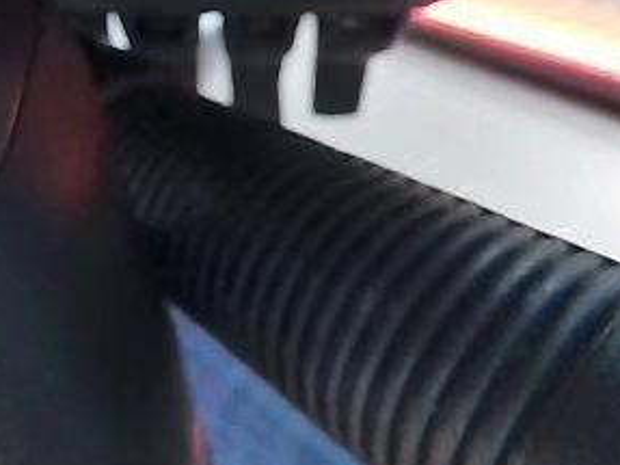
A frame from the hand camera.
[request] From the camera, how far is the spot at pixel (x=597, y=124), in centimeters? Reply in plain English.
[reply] Measured from the camera, the spot at pixel (x=597, y=124) is 90.2 centimeters away.
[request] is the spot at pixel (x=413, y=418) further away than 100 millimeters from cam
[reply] no
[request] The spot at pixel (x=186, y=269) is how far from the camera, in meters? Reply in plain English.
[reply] The estimated depth of the spot at pixel (x=186, y=269) from the camera is 0.083 meters.
